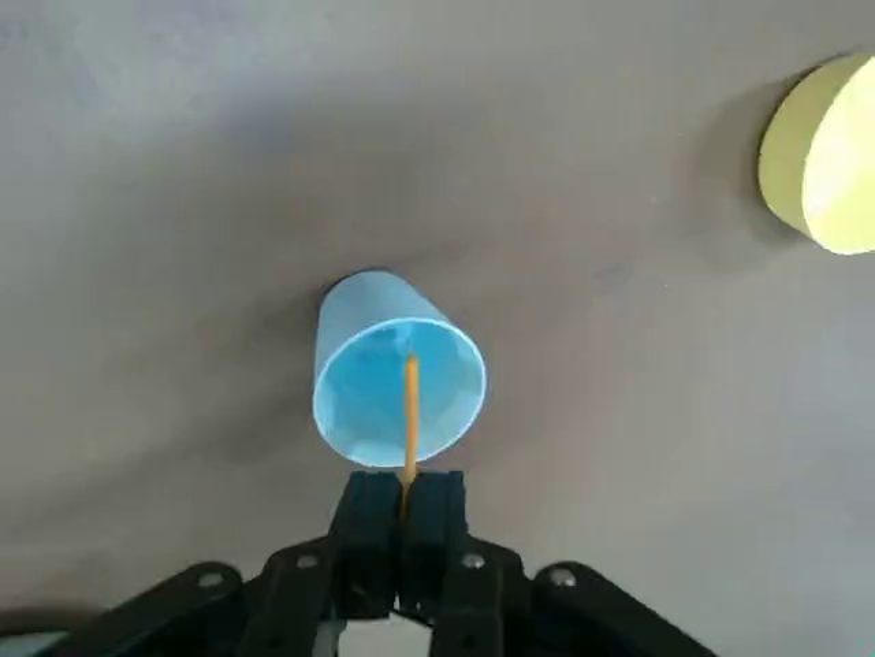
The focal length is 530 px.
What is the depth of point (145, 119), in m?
0.23
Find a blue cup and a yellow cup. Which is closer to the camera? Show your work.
Blue cup: at (375, 318), depth ≈ 21.0 cm
Yellow cup: at (818, 143), depth ≈ 27.9 cm
Depths: 21.0 < 27.9
Closer: blue cup
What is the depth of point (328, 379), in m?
0.26
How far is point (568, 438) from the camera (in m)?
0.38
